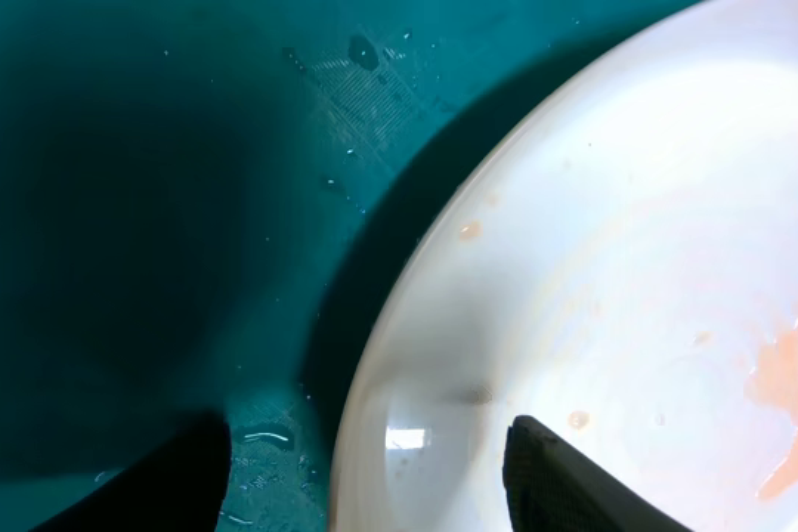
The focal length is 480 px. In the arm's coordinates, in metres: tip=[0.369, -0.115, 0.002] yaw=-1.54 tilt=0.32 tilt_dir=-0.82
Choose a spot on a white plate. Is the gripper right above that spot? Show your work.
White plate: at (609, 275)
Going straight down, the gripper lands at: (359, 429)
Gap right in the image ≈ 0.057 m
Gap up in the image ≈ 0.029 m
Image right, in the arm's axes = (cos(yaw), sin(yaw)) = (cos(-1.54), sin(-1.54)) = (0.031, -1.000)
Image up, in the arm's axes = (-sin(yaw), cos(yaw)) = (1.000, 0.031)
Move = gap right × image right + gap up × image up = 0.057 × (0.031, -1.000) + 0.029 × (1.000, 0.031) = (0.031, -0.056) m
Goal = tip + move = (0.369, -0.115) + (0.031, -0.056) = (0.400, -0.171) m
Distance to move = √(0.031² + (-0.056)²) = 0.064 m
Lined up (within 0.02 m)? 0.064 ≥ 0.02, so no
